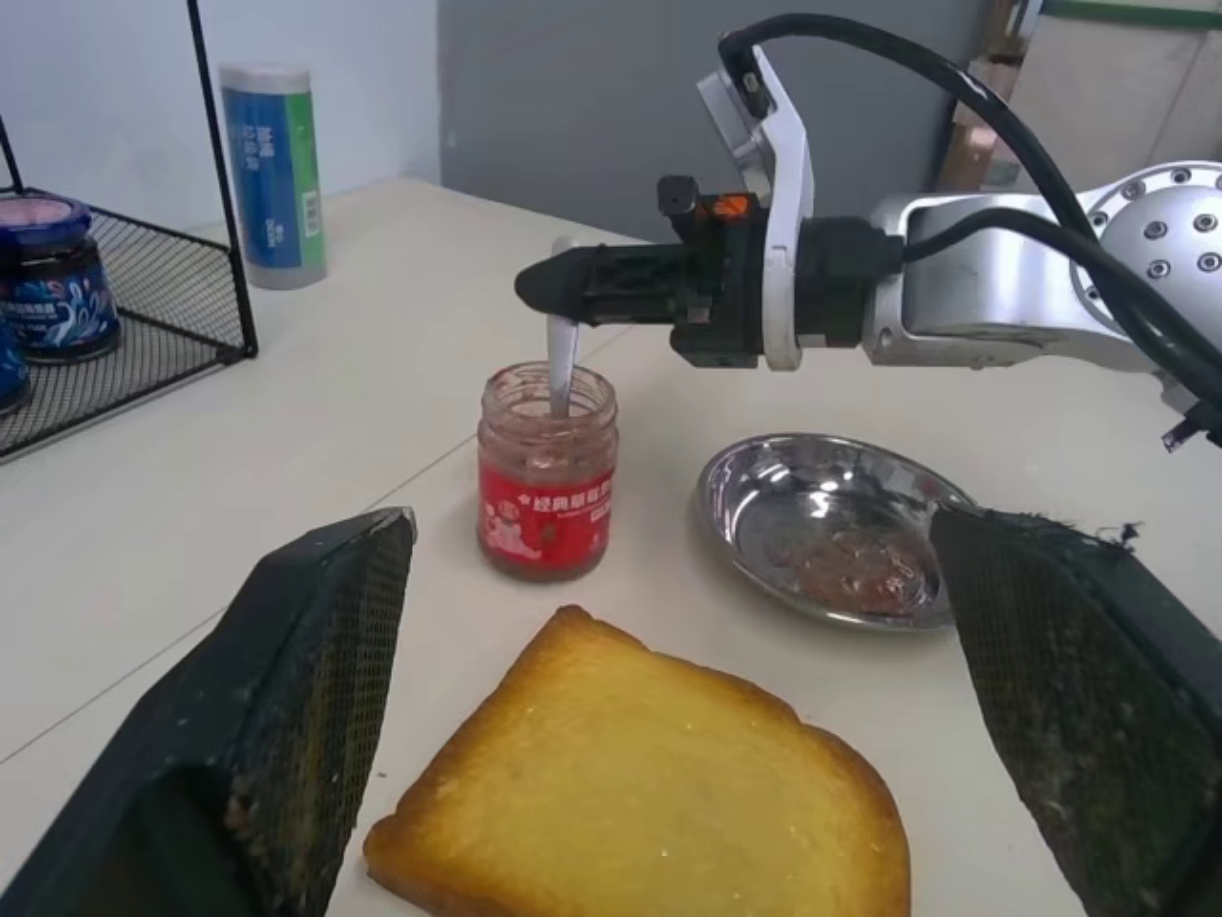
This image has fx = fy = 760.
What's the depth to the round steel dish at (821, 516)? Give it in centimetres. 37.5 centimetres.
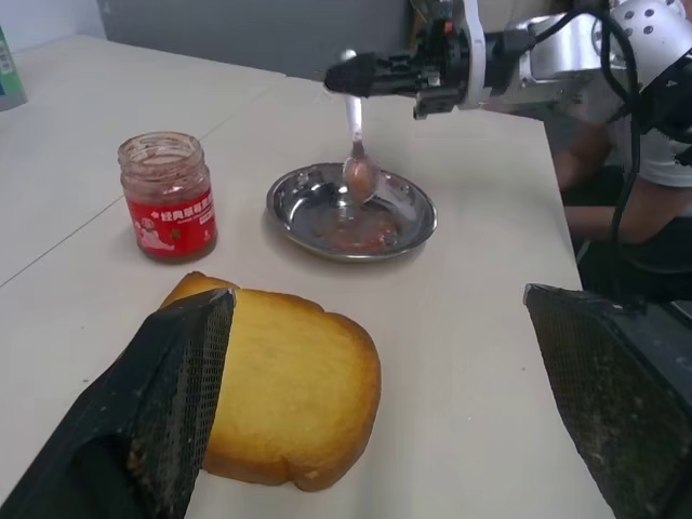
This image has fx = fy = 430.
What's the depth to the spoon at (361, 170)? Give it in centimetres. 37.7 centimetres.
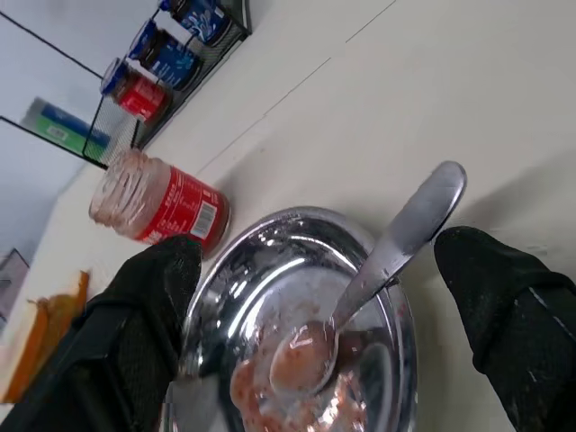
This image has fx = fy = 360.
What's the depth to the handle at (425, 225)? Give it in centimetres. 9.4 centimetres.
